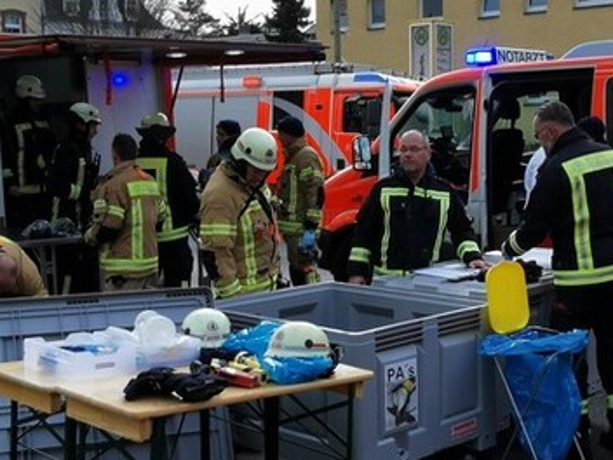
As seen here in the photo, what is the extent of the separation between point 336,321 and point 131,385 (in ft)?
8.34

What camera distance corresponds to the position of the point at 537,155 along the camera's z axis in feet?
27.3

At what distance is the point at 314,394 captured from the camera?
500 centimetres

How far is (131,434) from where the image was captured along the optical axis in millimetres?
3540

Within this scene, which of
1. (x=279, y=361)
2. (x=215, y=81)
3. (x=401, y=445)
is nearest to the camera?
(x=279, y=361)

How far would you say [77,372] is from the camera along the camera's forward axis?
4.04 meters

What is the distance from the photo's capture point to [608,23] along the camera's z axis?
25158 millimetres

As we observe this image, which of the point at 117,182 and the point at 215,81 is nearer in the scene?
the point at 117,182

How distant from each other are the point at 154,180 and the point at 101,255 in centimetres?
62

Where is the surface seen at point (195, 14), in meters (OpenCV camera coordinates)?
(-7.03, -13.90, 68.46)

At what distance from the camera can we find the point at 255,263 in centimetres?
649

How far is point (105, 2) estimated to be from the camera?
2312 inches

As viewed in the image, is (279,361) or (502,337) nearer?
(279,361)

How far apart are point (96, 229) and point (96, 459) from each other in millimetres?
2558

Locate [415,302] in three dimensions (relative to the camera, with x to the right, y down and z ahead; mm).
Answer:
(596, 393, 5610)

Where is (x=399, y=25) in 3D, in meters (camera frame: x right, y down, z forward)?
(2.73, -5.93, 30.09)

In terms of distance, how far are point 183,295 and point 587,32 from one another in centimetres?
2227

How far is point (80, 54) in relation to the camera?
26.6 feet

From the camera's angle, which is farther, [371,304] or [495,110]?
[495,110]

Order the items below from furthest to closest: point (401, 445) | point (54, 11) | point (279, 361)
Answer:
point (54, 11)
point (401, 445)
point (279, 361)

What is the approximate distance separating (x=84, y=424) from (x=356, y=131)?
10.8 m

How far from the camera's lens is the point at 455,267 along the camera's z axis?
6.09 metres

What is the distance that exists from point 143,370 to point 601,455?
9.98 feet
